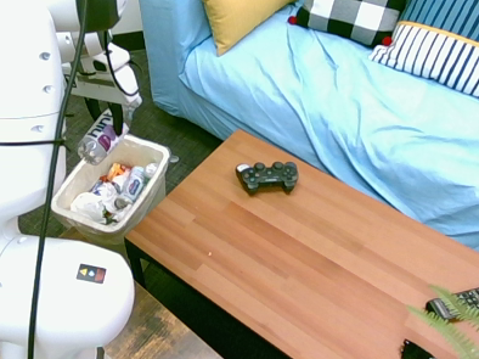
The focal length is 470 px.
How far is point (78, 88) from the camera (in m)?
1.064
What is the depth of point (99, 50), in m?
0.871
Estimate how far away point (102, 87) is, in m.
1.014
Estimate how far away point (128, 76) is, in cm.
98.1
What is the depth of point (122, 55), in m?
0.981
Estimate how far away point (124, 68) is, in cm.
98.6
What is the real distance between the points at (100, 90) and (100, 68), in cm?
7.4
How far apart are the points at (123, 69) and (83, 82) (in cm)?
11.6
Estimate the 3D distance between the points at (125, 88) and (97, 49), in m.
0.127
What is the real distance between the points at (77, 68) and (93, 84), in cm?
5.6
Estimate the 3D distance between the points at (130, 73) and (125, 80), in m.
0.022
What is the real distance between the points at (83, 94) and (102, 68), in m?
0.133
